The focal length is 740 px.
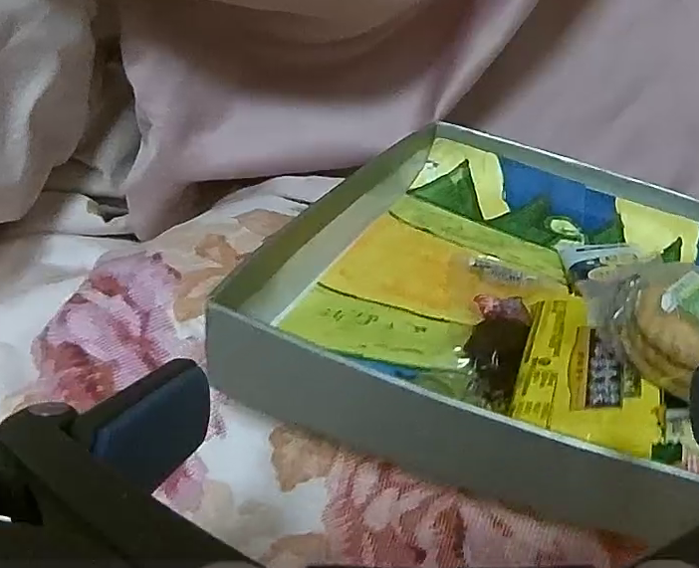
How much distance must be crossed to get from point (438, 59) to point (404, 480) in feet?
0.88

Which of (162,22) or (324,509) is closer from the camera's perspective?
(324,509)

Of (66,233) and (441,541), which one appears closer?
(441,541)

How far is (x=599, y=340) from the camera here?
0.848 ft

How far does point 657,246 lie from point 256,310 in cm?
25.0

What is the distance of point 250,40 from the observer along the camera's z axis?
38.8cm

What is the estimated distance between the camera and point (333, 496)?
275 mm

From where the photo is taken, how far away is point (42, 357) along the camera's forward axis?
1.026ft

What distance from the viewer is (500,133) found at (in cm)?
50.0

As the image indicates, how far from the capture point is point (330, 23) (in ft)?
1.26

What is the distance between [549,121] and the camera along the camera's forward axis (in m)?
0.50

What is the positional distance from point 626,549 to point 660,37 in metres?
0.37

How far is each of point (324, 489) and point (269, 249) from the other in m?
0.09

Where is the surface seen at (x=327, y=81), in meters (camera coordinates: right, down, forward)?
(-0.014, -0.118, 0.426)

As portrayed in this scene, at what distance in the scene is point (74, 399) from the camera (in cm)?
28.8

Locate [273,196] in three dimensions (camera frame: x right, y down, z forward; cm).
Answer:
(-4.1, -4.6, 39.3)

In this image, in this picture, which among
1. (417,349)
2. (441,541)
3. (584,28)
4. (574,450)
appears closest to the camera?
(574,450)

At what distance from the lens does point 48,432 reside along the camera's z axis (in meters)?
0.09

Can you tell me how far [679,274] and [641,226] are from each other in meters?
0.18

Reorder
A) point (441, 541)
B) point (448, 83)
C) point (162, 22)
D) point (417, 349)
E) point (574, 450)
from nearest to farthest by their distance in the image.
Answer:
point (574, 450) → point (441, 541) → point (417, 349) → point (162, 22) → point (448, 83)

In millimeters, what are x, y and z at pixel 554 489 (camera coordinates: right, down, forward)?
(59, 63, 212)

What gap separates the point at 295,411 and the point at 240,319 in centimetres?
3.6
